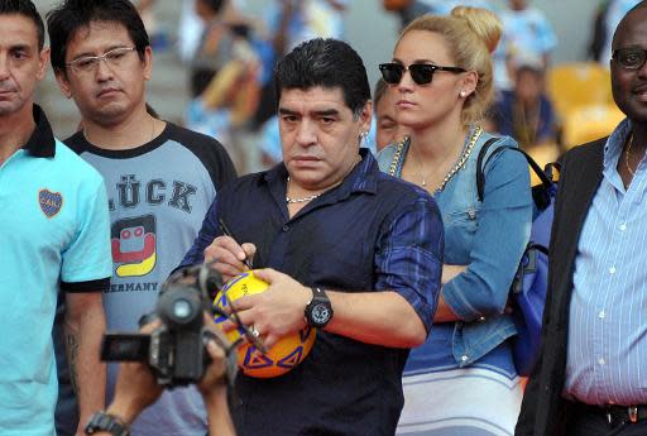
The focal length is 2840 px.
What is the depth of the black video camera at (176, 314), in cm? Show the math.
Endpoints: (188, 267), (188, 386)
Physical span ~ 27.9 cm
Span in pixels = 386 - 267 = 119 px
Distance from the camera = focal length * physical span / span in pixels = 2840 * 27.9 / 119 = 665.8 cm
